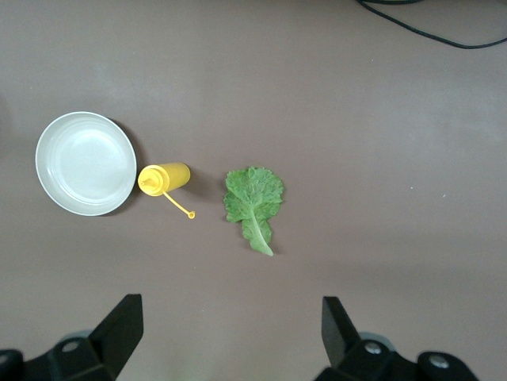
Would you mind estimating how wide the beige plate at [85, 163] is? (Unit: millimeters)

Around 200 mm, I'd say.

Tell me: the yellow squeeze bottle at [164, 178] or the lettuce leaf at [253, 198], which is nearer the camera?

The yellow squeeze bottle is closest.

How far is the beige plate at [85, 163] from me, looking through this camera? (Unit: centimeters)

The camera is 60 cm from the beige plate at [85, 163].

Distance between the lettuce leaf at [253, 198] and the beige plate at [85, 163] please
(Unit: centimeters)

~34 cm

